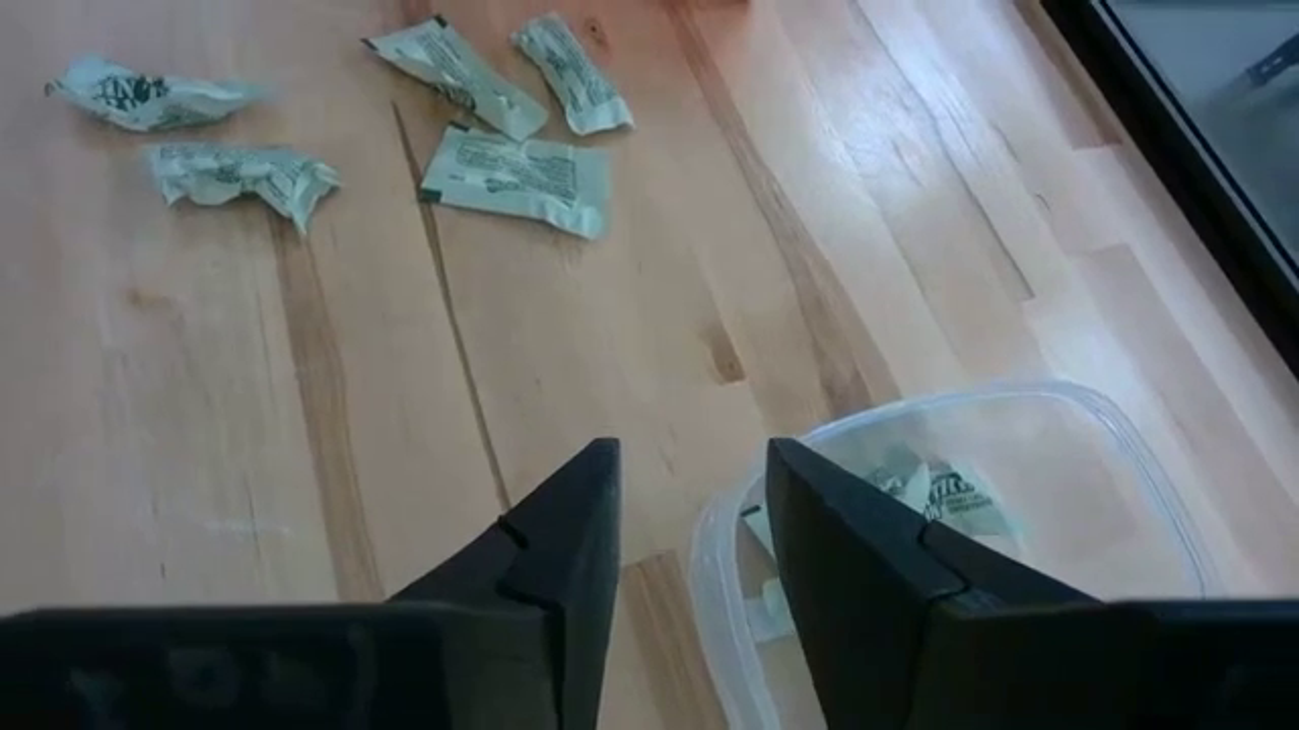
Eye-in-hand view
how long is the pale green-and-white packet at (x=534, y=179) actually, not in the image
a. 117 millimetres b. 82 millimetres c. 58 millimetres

c.

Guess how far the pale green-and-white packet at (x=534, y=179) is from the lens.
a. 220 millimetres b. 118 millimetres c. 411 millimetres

a.

